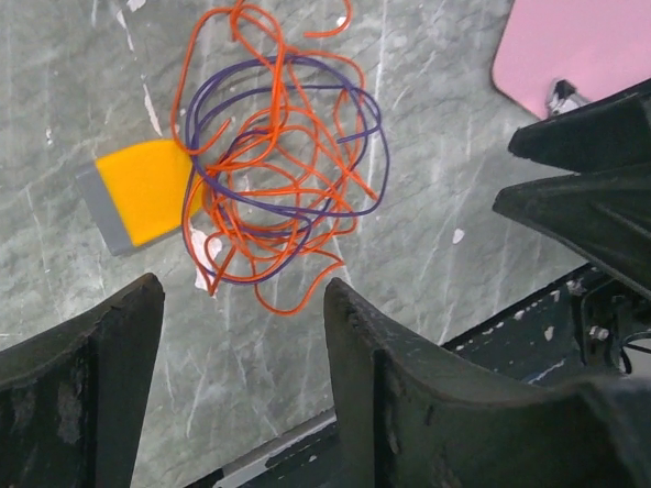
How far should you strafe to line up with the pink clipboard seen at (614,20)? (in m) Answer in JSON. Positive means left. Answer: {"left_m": -0.262}
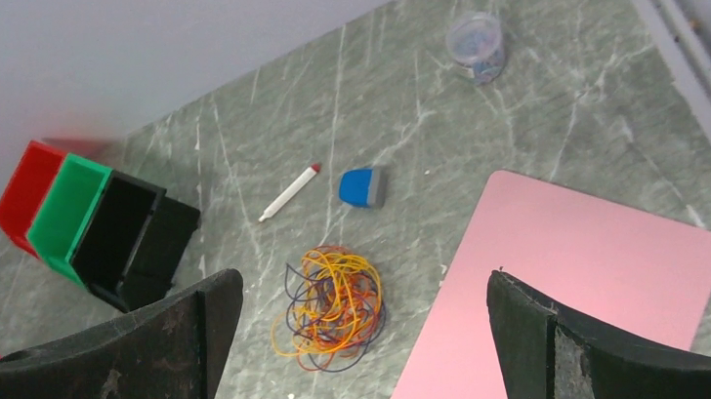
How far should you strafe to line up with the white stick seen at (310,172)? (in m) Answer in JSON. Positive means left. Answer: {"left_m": 0.086}
